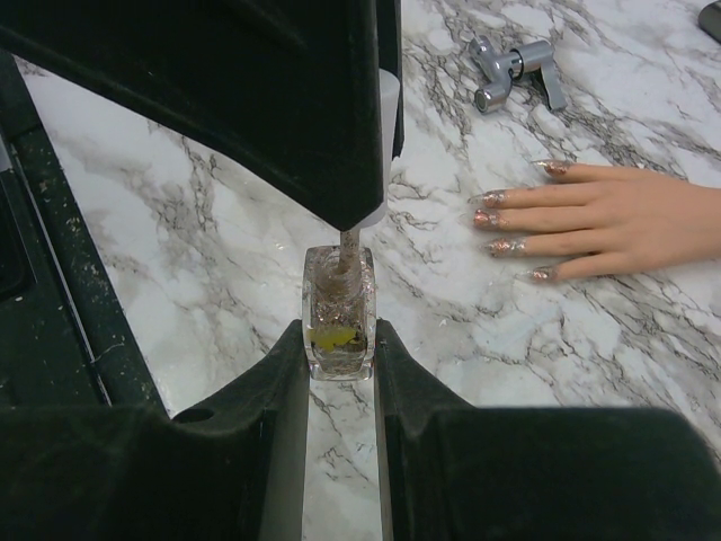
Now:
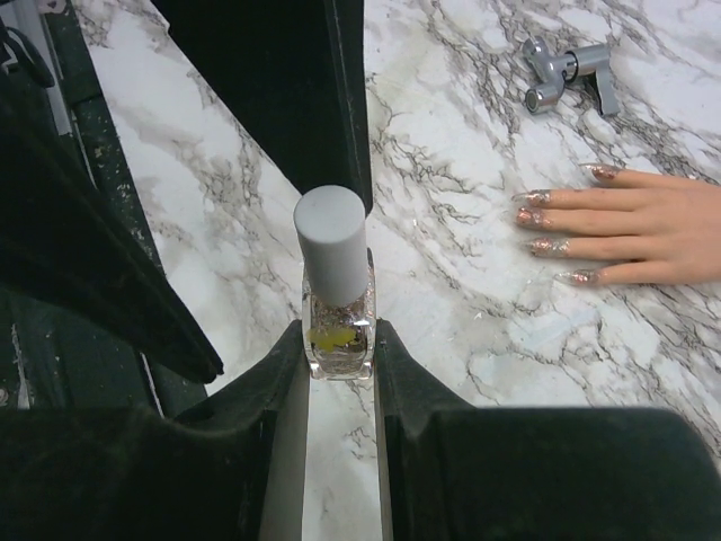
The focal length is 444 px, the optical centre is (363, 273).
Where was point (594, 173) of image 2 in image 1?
[546, 169]
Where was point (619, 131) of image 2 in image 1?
[568, 124]
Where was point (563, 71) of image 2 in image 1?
[510, 69]
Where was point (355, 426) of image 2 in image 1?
[328, 447]
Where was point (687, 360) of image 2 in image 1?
[648, 346]
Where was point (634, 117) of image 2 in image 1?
[582, 110]
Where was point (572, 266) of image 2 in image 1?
[532, 264]
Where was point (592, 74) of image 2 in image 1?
[537, 71]
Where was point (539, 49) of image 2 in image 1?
[484, 48]
